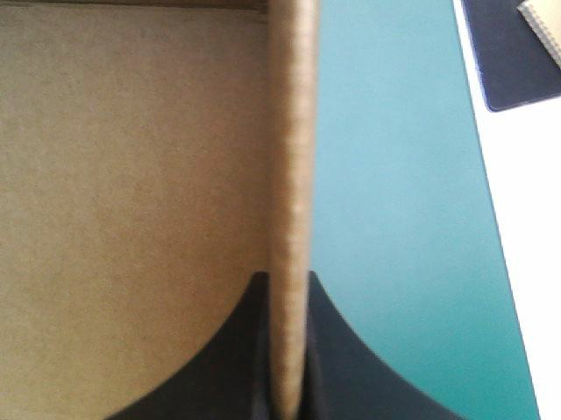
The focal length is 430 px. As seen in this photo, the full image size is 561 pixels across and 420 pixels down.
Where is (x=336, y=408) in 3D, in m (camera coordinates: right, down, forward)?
(0.008, 0.031, 0.062)

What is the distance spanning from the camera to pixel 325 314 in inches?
3.72

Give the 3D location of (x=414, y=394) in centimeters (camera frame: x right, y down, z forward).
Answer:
(2.1, 3.1, 6.7)

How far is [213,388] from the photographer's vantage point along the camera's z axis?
6.7cm

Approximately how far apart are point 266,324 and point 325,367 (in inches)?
0.75

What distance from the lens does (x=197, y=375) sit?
0.233ft

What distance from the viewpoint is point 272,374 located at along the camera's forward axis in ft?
0.26

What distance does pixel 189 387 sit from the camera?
6.7 centimetres

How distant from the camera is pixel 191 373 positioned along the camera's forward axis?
72 mm

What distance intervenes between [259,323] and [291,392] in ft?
0.05

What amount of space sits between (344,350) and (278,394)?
0.047ft

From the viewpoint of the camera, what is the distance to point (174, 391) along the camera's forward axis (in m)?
0.07

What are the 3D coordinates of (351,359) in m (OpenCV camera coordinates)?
(0.013, 0.030, 0.078)

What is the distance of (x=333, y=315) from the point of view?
0.09m

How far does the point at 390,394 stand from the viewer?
66mm
